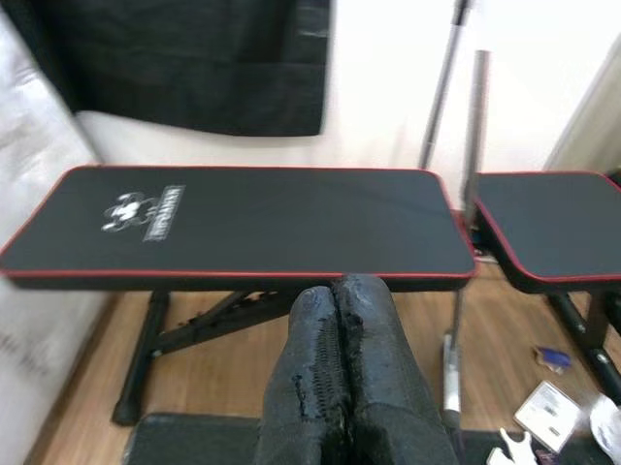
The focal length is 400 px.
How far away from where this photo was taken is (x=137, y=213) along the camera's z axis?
61.6 centimetres

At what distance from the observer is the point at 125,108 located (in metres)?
0.963

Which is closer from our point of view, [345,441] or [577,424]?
[345,441]

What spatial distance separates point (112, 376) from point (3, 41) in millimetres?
716

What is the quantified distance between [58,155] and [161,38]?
34.1 cm

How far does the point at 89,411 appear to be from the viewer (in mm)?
824

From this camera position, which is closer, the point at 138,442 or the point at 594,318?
the point at 138,442

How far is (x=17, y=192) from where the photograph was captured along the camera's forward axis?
29.34 inches

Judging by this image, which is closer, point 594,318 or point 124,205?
point 124,205

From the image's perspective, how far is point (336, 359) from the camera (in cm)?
7.0

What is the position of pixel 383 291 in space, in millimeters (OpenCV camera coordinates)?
(16, 14, 90)

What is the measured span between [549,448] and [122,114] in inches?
48.80

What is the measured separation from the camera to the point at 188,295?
105.0cm

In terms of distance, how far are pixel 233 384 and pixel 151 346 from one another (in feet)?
0.674

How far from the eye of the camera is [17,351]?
2.351ft

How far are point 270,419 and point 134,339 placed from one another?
1.006 m

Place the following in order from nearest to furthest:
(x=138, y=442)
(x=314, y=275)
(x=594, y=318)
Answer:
(x=314, y=275)
(x=138, y=442)
(x=594, y=318)

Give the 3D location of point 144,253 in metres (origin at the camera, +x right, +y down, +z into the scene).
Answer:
(-0.243, 0.032, 0.557)

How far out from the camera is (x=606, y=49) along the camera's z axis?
986 mm

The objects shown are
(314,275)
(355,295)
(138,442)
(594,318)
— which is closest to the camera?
(355,295)

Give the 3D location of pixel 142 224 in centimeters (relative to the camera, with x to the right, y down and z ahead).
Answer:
(-26.5, -1.0, 60.0)

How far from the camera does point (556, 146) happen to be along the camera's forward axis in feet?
3.868

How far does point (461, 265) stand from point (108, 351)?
0.814m
